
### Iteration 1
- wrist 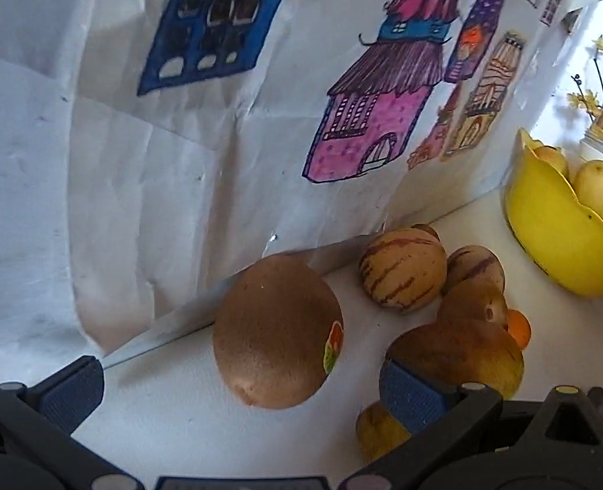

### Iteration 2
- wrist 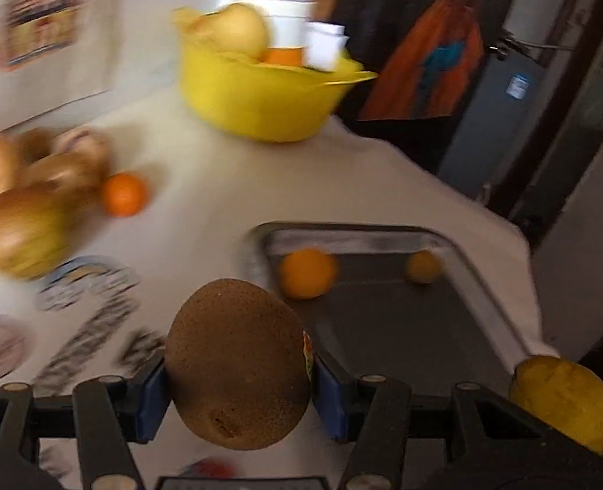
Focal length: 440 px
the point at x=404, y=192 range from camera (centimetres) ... 47.9
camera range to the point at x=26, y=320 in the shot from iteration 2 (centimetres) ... 19.7
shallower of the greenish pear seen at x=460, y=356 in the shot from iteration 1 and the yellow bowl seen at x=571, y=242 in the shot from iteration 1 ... greenish pear
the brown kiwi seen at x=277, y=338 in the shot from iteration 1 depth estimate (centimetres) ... 15.8
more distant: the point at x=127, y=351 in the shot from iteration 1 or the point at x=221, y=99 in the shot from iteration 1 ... point at x=127, y=351 in the shot from iteration 1
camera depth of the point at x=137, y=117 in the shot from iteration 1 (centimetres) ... 9.9
